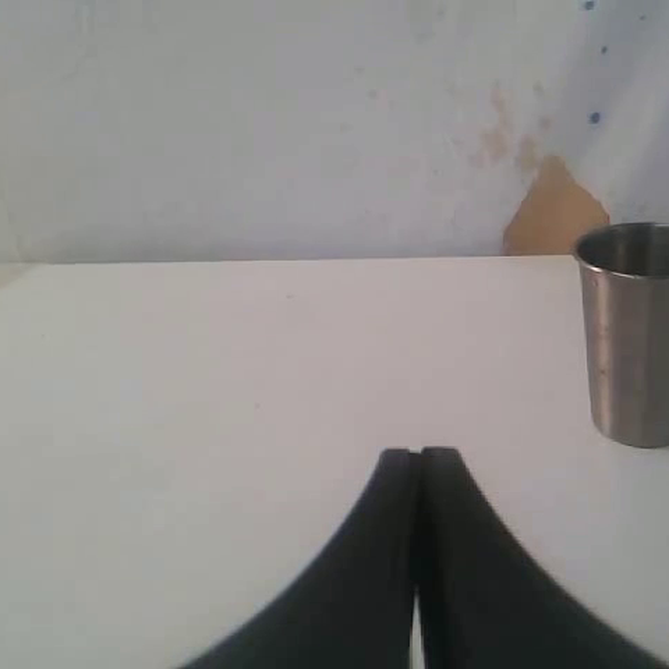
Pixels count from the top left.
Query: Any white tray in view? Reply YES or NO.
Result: NO.
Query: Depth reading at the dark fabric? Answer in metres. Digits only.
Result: Dark fabric not visible.
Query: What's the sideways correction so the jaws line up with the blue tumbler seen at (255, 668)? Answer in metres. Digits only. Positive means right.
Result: Not in view.
Query: Can you see a steel tumbler? Reply YES or NO.
Result: YES.
